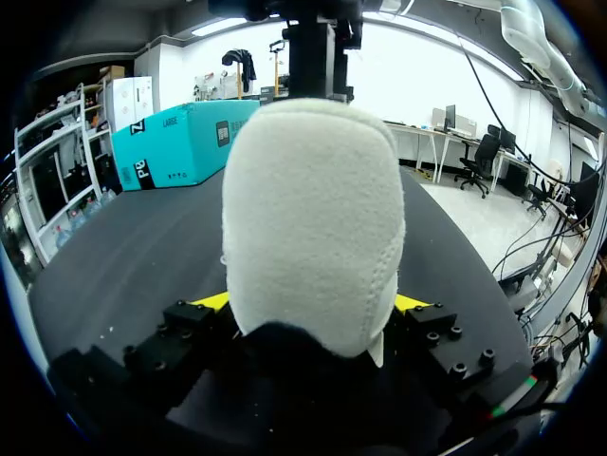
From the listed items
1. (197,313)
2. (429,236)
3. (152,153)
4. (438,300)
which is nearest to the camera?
(197,313)

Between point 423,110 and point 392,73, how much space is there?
770 mm

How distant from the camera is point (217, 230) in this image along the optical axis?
0.21m

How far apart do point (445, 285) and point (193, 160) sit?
15.82 inches

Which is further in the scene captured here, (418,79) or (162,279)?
(418,79)

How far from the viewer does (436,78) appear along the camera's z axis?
210.4 cm

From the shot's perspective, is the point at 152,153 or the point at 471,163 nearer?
the point at 152,153

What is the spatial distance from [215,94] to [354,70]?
2.25m

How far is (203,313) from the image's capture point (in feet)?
0.22

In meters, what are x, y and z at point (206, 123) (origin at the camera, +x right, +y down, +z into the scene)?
(-0.203, -0.192, 0.317)

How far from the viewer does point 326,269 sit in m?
0.06

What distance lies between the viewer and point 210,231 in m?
0.21

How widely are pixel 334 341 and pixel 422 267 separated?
13.6 cm

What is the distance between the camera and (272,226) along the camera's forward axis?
0.177ft

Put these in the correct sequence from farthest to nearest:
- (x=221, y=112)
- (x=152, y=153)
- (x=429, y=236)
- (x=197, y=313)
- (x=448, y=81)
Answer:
(x=448, y=81) > (x=221, y=112) > (x=152, y=153) > (x=429, y=236) > (x=197, y=313)

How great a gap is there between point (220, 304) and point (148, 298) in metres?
0.10

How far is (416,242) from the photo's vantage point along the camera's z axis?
0.19 meters

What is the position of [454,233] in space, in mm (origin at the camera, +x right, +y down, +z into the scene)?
(180, 15, 201)

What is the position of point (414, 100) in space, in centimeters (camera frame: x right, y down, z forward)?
(163.3, -189.3, 238.3)

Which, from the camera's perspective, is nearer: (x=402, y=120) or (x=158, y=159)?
(x=158, y=159)

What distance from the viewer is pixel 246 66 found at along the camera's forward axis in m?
1.85

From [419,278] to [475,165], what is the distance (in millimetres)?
3166

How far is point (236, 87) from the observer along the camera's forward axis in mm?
2256
